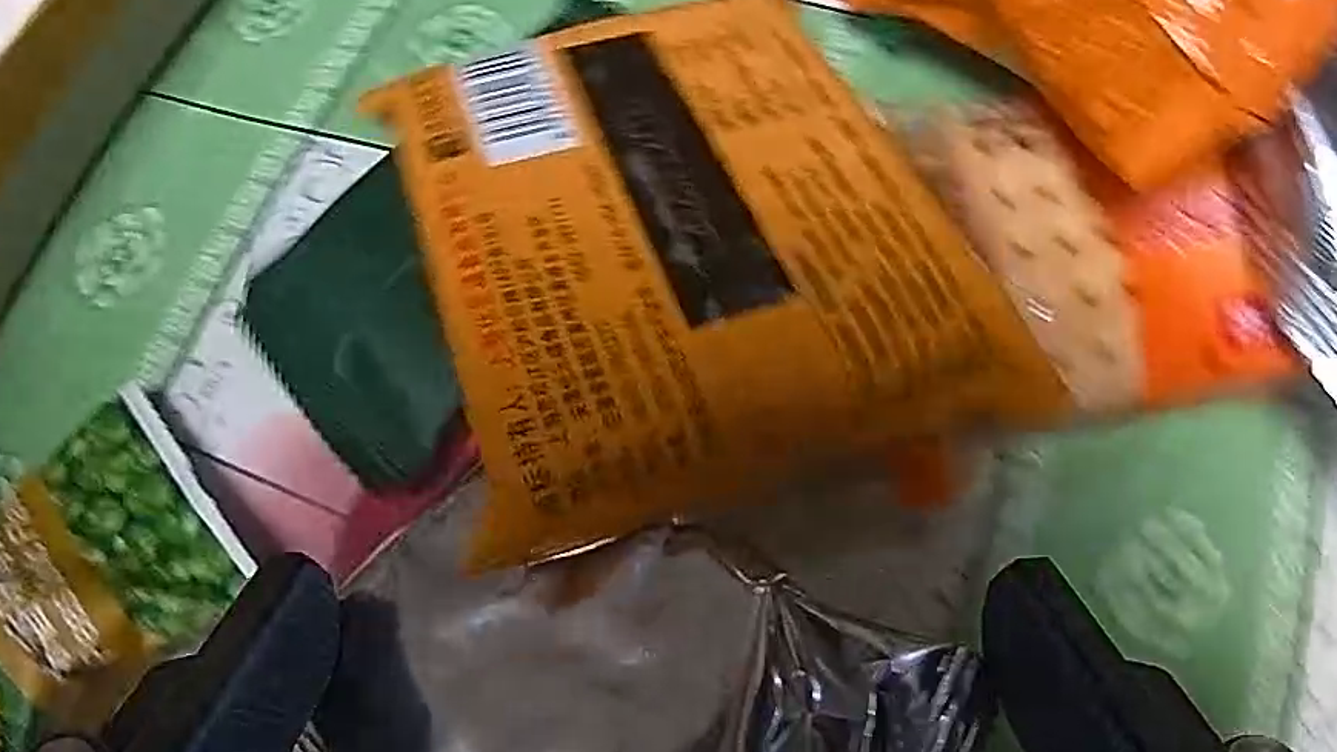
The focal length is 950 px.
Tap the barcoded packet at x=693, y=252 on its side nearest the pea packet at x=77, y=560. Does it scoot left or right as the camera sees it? right
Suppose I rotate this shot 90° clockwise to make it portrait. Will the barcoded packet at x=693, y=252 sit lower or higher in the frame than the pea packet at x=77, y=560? lower
